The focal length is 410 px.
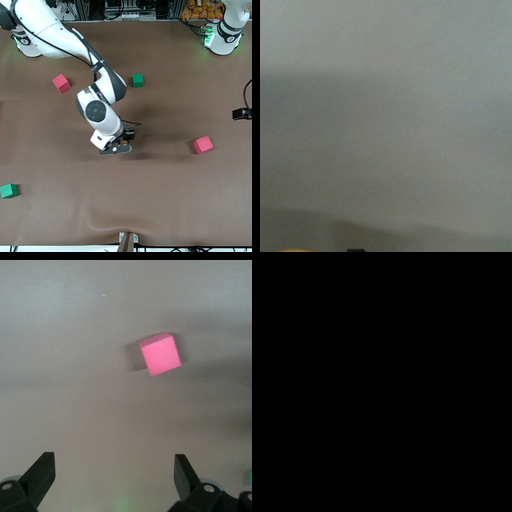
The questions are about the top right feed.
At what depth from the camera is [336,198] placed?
199 mm

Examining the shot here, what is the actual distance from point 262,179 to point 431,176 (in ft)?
0.27

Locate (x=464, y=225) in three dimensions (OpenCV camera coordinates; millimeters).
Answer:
(36, 46, 197)

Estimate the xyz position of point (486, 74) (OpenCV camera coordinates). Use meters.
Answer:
(0.043, -0.023, 0.189)

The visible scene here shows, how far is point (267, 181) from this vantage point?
7.88 inches

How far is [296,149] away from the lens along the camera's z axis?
19.8 centimetres

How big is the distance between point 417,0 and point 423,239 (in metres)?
0.11

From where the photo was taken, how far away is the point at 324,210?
0.20m

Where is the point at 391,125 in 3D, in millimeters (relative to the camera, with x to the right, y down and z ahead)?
(2, 0, 194)

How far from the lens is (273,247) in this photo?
204 mm

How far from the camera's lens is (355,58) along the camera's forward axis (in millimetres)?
191

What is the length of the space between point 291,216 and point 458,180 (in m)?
0.08

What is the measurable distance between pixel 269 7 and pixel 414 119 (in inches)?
3.34

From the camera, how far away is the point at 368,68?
191mm

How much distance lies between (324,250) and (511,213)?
9.0 centimetres

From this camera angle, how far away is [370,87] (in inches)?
7.56

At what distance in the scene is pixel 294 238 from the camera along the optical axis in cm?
20.3
